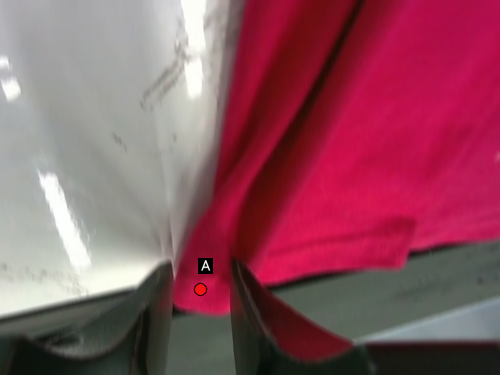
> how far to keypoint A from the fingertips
1.5 cm.
